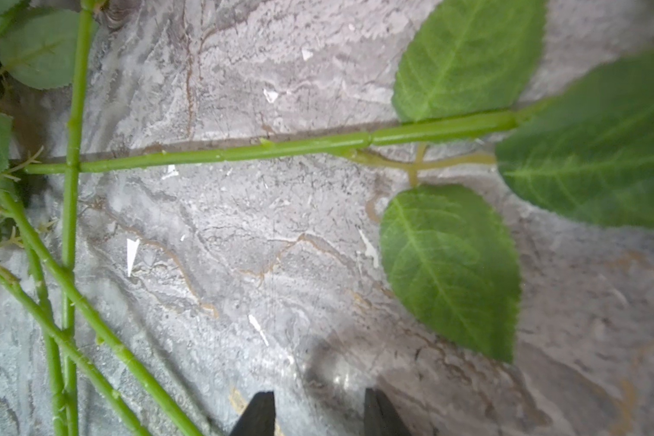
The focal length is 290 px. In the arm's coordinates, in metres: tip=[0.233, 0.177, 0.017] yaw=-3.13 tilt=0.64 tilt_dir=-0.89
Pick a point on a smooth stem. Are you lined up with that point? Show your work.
Smooth stem: pixel (283, 148)
Spot straight below the gripper: (336, 392)
Offset right in the picture ≈ -0.014 m
Offset up in the picture ≈ 0.081 m
Picture right, in the arm's axes = (cos(yaw), sin(yaw)) = (cos(-3.13), sin(-3.13)) = (-1.000, -0.012)
Picture up, in the arm's axes = (-sin(yaw), cos(yaw)) = (0.012, -1.000)
Move = offset right × picture right + offset up × picture up = -0.014 × (-1.000, -0.012) + 0.081 × (0.012, -1.000) = (0.015, -0.081) m
Target = tip + move = (0.233, 0.177) + (0.015, -0.081) = (0.248, 0.096) m
Length of the move = √(0.015² + (-0.081)²) = 0.082 m
Lined up (within 0.02 m)? 0.082 ≥ 0.02, so no
